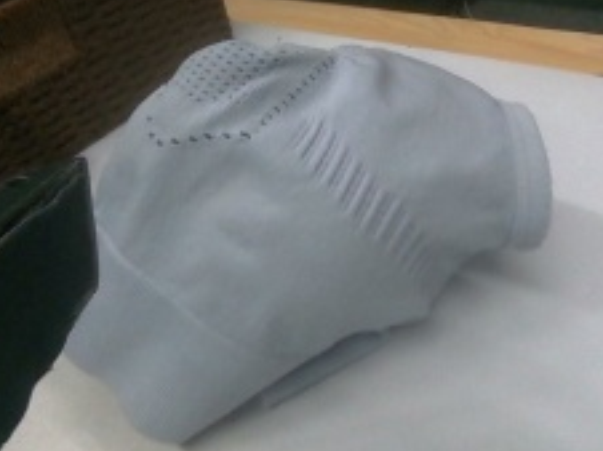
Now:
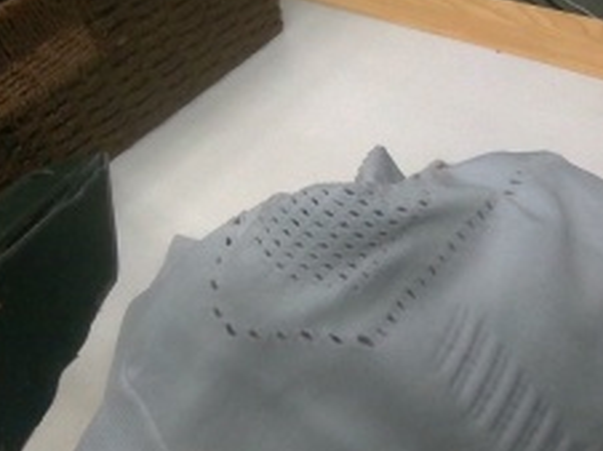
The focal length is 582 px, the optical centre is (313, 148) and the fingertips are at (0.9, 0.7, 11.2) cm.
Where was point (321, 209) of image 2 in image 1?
[215, 54]
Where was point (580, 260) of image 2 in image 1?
[394, 91]
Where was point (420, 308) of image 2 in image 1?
[283, 118]
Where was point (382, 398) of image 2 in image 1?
[257, 171]
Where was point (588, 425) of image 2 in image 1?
[394, 182]
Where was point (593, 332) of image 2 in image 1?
[398, 127]
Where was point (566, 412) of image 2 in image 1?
[379, 174]
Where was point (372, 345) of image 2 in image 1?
[249, 137]
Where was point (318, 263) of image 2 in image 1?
[214, 89]
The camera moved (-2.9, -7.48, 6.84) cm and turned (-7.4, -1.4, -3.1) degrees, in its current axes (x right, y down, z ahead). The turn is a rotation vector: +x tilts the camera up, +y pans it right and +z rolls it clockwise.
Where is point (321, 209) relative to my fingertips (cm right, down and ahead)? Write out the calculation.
In image 1: (215, 54)
Lens distortion: small
Corrected for the turn = (215, 54) rotated by (7.4, 1.4, 3.1) degrees = (234, -30)
Shift in y = -30 - 209 = -239 px
Pixels from centre = -30 - 148 = -178 px
Depth = (focal length * move down - pixels from centre * move ahead) / shift = (582 * (-7.48) - (-178) * 6.84) / (-239) = (-4353.36 - (-1217.52)) / (-239) = -3135.84 / (-239) = 13.1 cm
Right of the camera = (x - centre x) * depth / focal length = (321 - 313) * 13.1 / 582 = 0.2 cm
Down from the camera = (y - centre y) * depth / focal length = (209 - 148) * 13.1 / 582 = 1.4 cm
Offset = (right, down, depth) - fingertips = (0.2, 1.4, 13.1) - (0.9, 0.7, 11.2) = (-0.7, 0.7, 1.9) cm
Between the fingers? no
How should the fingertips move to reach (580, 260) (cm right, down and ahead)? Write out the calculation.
In image 1: (394, 91)
Lens distortion: small
Corrected for the turn = (394, 91) rotated by (7.4, 1.4, 3.1) degrees = (416, 18)
Shift in y = 18 - 260 = -242 px
Pixels from centre = 18 - 148 = -130 px
Depth = (focal length * move down - pixels from centre * move ahead) / shift = (582 * (-7.48) - (-130) * 6.84) / (-242) = (-4353.36 - (-889.2)) / (-242) = -3464.16 / (-242) = 14.3 cm
Right of the camera = (x - centre x) * depth / focal length = (580 - 313) * 14.3 / 582 = 6.6 cm
Down from the camera = (y - centre y) * depth / focal length = (260 - 148) * 14.3 / 582 = 2.8 cm
Offset = (right, down, depth) - fingertips = (6.6, 2.8, 14.3) - (0.9, 0.7, 11.2) = (5.7, 2.1, 3.1) cm
Between the fingers? no
